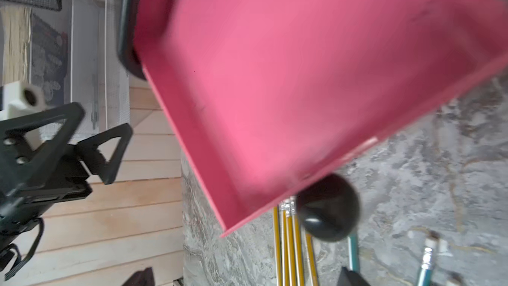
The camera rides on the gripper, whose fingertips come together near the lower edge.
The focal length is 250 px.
<question>Can you see if the round black knob @ (327,203) is left of the fingertips?</question>
<answer>no</answer>
<question>would 0.56 inches of forward travel leave the gripper short of the round black knob @ (327,203)</question>
<answer>yes</answer>
<question>How far vertically does the round black knob @ (327,203) sit from the gripper's forward line, in the gripper's own frame?</question>
<answer>up 0.6 inches</answer>
